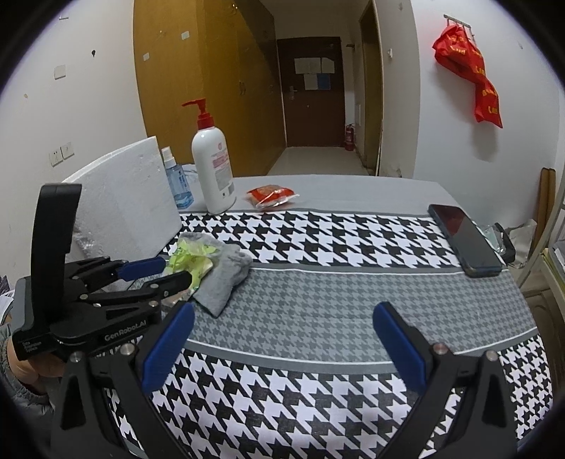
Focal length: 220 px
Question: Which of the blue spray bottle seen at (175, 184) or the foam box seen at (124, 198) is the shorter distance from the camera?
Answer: The foam box, by the look of it.

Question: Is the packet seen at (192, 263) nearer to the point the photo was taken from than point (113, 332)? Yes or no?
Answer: no

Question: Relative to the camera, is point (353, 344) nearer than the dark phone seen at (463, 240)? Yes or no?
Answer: yes

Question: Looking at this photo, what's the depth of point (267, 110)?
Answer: 2407 millimeters, roughly.

